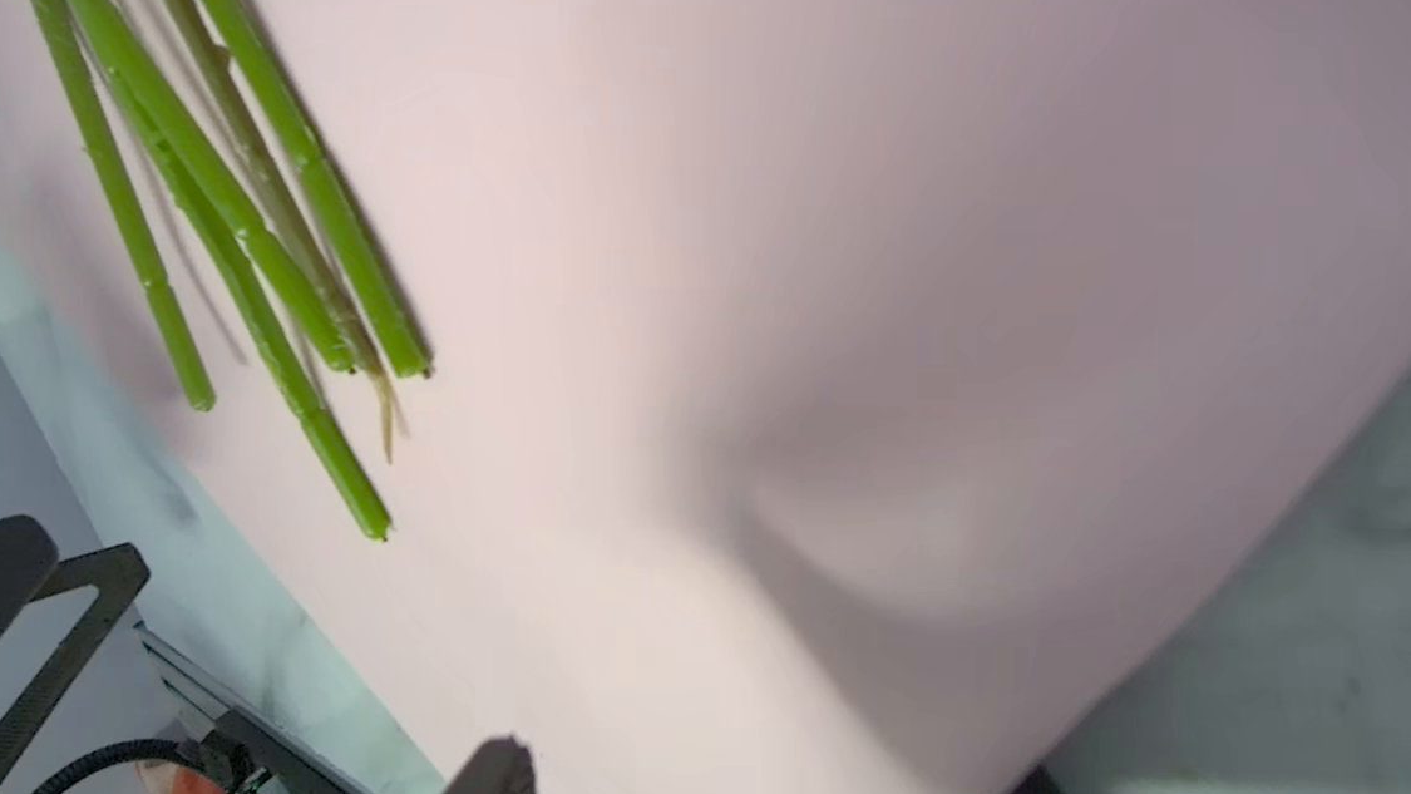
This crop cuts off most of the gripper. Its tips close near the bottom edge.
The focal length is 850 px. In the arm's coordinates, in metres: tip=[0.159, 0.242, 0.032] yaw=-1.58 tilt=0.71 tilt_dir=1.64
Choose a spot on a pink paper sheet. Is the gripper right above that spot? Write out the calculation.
Pink paper sheet: at (961, 5)
Going straight down, the gripper lands at: (825, 662)
Gap right in the image ~ 0.008 m
Gap up in the image ~ 0.077 m
Image right, in the arm's axes = (cos(yaw), sin(yaw)) = (cos(-1.58), sin(-1.58)) = (-0.009, -1.000)
Image up, in the arm's axes = (-sin(yaw), cos(yaw)) = (1.000, -0.009)
Move = gap right * image right + gap up * image up = 0.008 * (-0.009, -1.000) + 0.077 * (1.000, -0.009) = (0.077, -0.009) m
Target = tip + move = (0.159, 0.242) + (0.077, -0.009) = (0.236, 0.233) m
Distance to move = sqrt(0.077**2 + (-0.009)**2) = 0.078 m
Lined up (within 0.02 m)? 0.078 >= 0.02, so no
